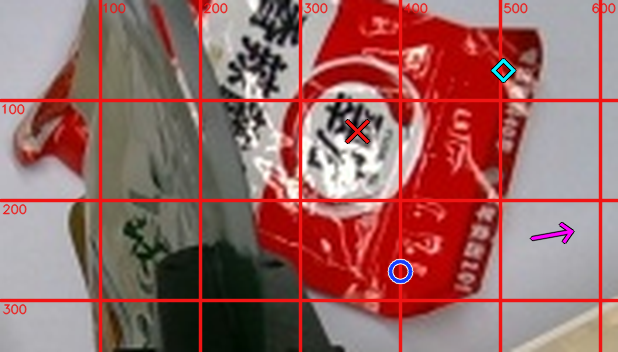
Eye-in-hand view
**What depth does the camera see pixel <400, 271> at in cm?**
~33.3 cm.

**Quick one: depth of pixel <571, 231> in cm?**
~36.9 cm.

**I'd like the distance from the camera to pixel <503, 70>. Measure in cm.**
~38.2 cm.

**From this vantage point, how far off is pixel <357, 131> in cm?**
~36.5 cm.

